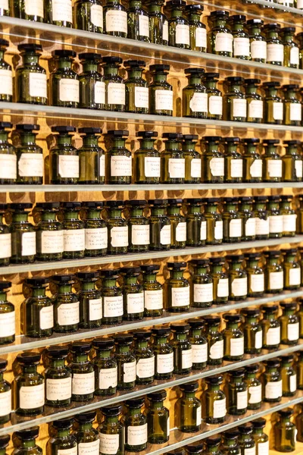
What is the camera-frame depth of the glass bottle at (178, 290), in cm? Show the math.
Opposite edges: (177, 262), (177, 312)
True size parallel to the image plane ≈ 17.7 cm
Size in pixels = 312 - 262 = 50 px
Focal length ≈ 670 px
Distance = focal length · true size / size in pixels = 670 · 17.7 / 50 = 237.2 cm
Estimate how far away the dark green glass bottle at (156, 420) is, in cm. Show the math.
Opposite edges: (157, 391), (159, 444)
True size parallel to the image plane ≈ 18.1 cm
Size in pixels = √((159 - 157)² + (444 - 391)²) = 53 px
Distance = focal length · true size / size in pixels = 670 · 18.1 / 53 = 228.8 cm
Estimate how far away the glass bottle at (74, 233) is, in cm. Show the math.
Opposite edges: (72, 202), (74, 258)
True size parallel to the image plane ≈ 17.3 cm
Size in pixels = √((74 - 72)² + (258 - 202)²) = 56 px
Distance = focal length · true size / size in pixels = 670 · 17.3 / 56 = 207.0 cm
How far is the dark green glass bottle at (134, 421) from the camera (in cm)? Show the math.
Opposite edges: (134, 398), (136, 452)
True size parallel to the image plane ≈ 18.0 cm
Size in pixels = √((136 - 134)² + (452 - 398)²) = 54 px
Distance = focal length · true size / size in pixels = 670 · 18.0 / 54 = 223.3 cm
